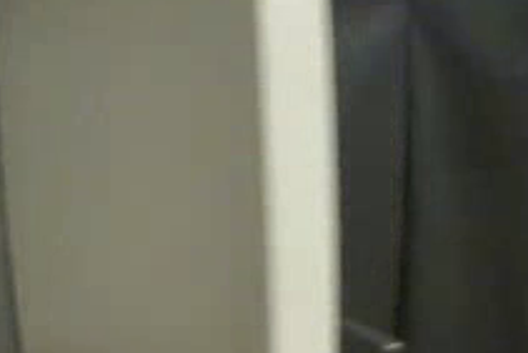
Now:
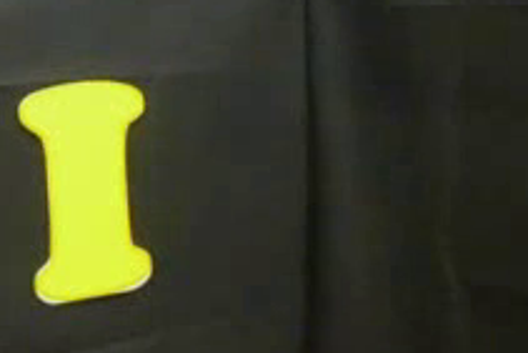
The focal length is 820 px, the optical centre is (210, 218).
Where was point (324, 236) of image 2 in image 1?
[412, 277]
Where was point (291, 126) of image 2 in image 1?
[388, 176]
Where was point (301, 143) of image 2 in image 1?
[396, 192]
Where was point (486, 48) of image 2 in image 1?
out of view
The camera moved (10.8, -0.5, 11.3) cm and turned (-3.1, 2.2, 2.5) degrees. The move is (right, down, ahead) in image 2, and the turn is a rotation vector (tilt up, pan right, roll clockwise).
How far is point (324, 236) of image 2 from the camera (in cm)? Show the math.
Same point in image 1: (412, 277)
Lens distortion: too large to triangulate
Estimated depth: about 115.4 cm
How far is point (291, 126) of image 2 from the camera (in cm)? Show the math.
Same point in image 1: (388, 176)
Lens distortion: too large to triangulate
Estimated depth: about 113.4 cm
